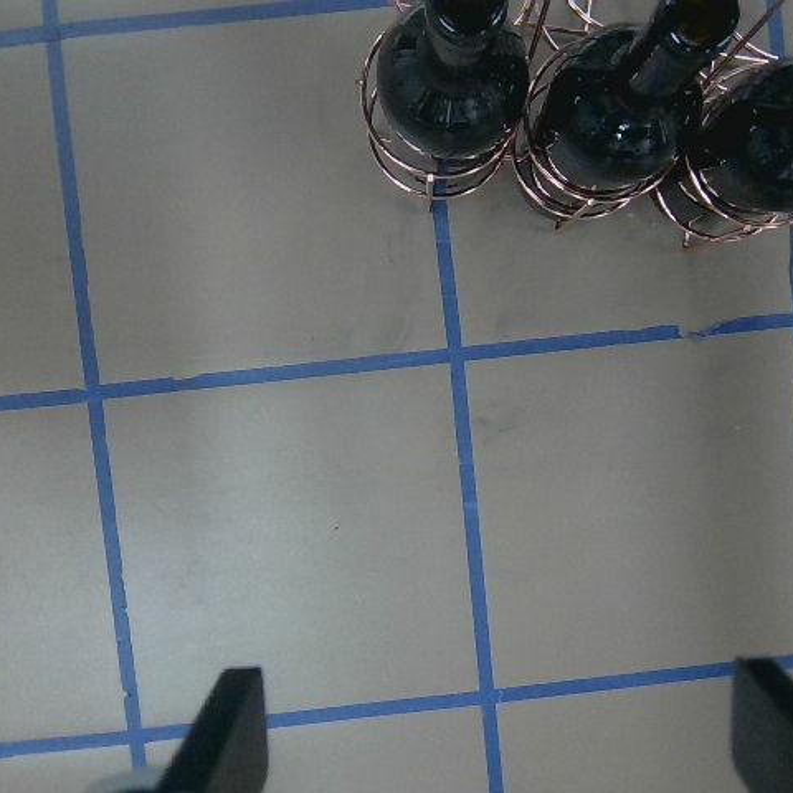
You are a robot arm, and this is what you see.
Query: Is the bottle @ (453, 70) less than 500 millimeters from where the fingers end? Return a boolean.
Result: true
